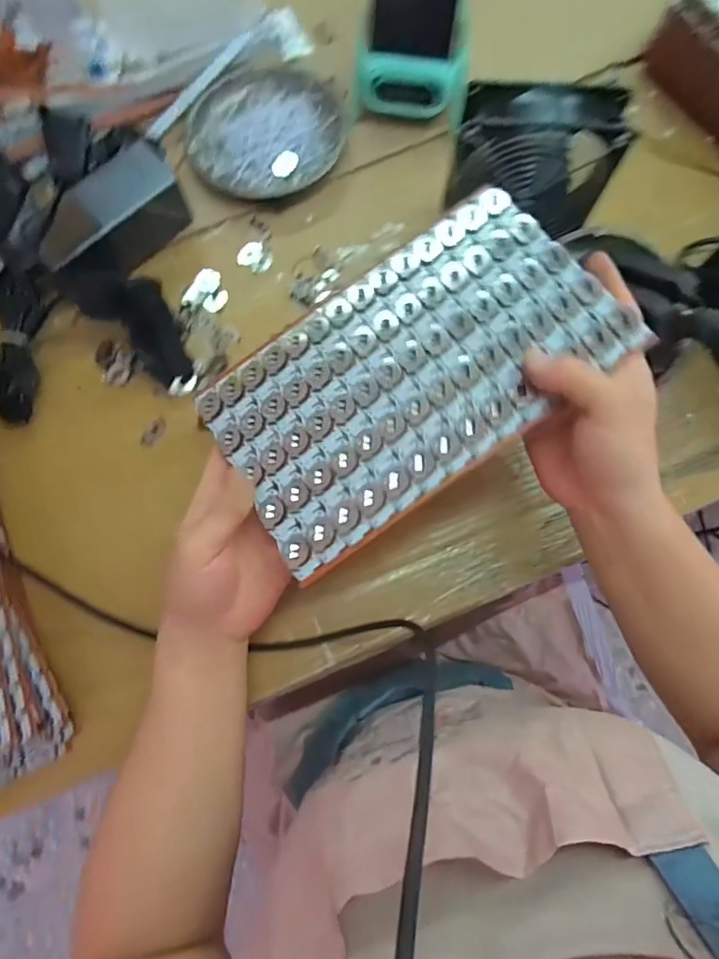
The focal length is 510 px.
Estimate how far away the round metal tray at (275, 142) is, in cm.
46.4
